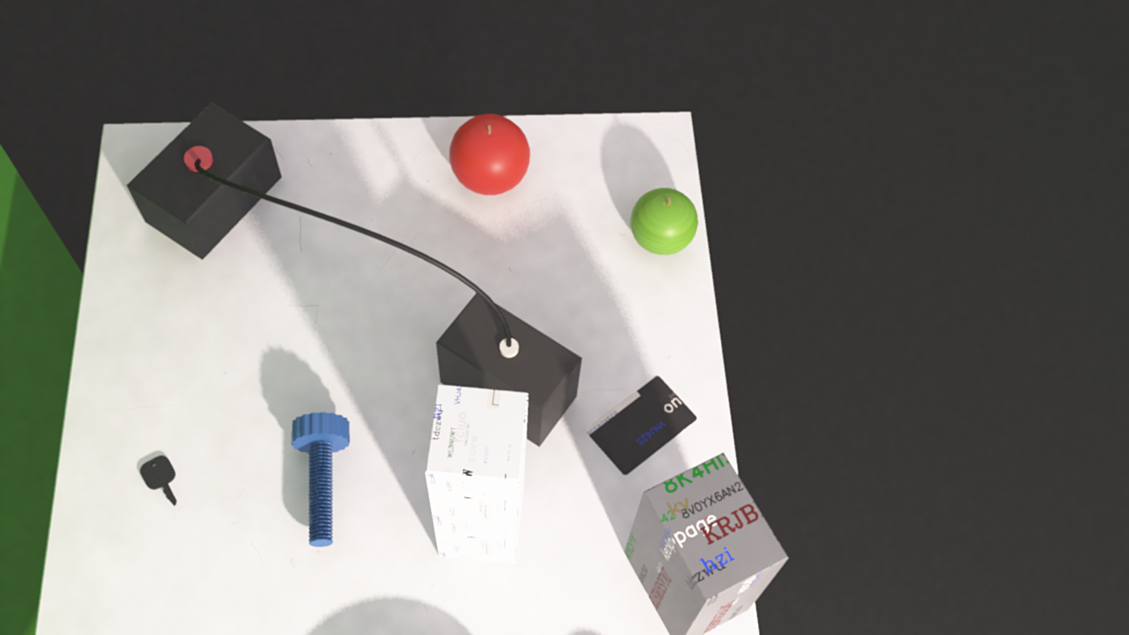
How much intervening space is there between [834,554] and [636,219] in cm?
83.3

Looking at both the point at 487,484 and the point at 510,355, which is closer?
the point at 487,484

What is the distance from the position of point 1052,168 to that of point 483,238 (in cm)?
131.4

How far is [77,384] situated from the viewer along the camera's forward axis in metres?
1.06

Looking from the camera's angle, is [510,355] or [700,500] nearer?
[700,500]

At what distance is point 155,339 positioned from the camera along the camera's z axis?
3.538 ft

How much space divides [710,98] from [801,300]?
16.22 inches

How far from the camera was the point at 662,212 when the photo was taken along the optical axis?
1.10 meters

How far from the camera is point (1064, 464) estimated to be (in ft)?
5.98

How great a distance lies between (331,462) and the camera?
100.8 centimetres

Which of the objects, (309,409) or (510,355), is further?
(309,409)

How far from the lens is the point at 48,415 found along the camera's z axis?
4.359 feet

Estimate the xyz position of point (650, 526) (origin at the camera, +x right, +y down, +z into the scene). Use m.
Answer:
(0.063, 0.154, 0.893)

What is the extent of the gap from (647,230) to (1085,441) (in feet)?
3.50

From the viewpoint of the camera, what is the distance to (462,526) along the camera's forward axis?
92.1 centimetres

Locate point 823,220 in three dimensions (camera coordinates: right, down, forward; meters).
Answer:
(0.428, -0.160, 2.001)

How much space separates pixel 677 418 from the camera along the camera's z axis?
1067mm
